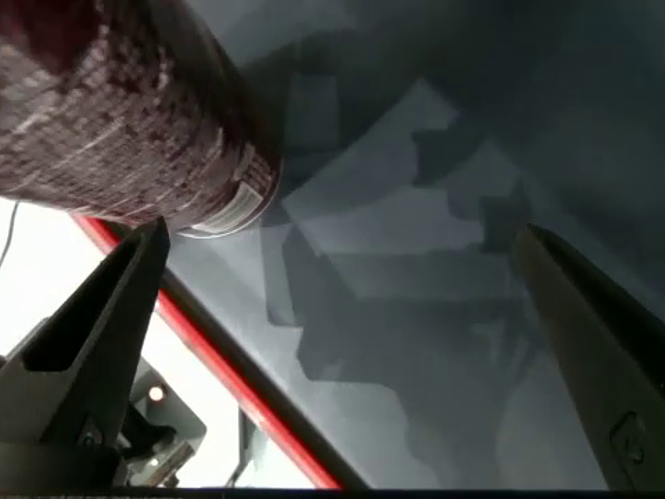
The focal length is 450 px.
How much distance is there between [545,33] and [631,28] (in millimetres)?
35

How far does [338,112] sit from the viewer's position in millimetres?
212

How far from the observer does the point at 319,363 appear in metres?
0.205

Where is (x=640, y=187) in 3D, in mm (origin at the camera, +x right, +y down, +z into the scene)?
(135, -27, 203)

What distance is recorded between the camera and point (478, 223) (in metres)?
0.206

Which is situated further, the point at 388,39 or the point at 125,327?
the point at 388,39

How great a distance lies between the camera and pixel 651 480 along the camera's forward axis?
75mm

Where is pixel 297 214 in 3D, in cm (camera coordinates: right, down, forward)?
(-1.7, -1.6, 20.9)

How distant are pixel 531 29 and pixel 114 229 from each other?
0.697ft

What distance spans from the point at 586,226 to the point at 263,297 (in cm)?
14.8

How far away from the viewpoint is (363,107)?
0.212m

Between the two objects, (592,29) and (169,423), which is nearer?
(592,29)

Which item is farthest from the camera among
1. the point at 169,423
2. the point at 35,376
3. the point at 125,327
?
the point at 169,423

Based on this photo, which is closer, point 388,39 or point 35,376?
point 35,376

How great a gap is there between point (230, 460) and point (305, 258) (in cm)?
99.1

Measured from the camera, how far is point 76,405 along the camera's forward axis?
72 millimetres

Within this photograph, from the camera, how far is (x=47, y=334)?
79 mm

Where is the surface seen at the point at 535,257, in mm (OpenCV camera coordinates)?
(50, 2, 113)

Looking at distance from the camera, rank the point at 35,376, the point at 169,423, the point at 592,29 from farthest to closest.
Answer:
the point at 169,423, the point at 592,29, the point at 35,376

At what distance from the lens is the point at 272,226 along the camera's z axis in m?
0.209

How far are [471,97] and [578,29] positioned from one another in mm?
54

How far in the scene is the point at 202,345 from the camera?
0.207 meters

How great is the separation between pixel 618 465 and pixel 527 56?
0.592ft
